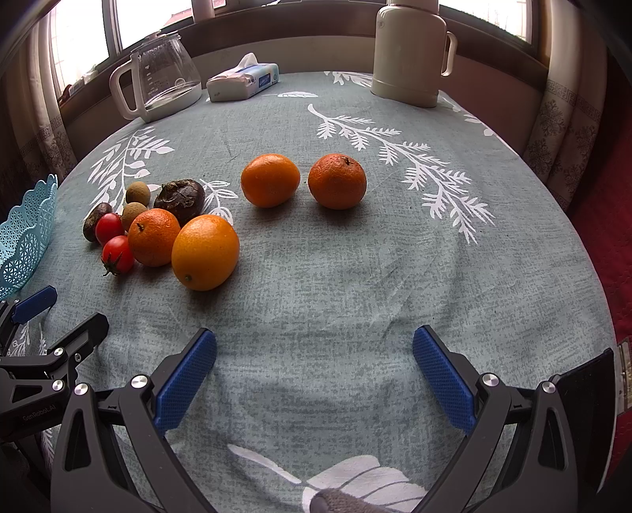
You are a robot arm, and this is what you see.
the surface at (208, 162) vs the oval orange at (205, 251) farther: the surface at (208, 162)
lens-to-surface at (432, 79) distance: 28.4 centimetres
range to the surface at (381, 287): 12.8 centimetres
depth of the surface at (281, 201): 16.2 centimetres
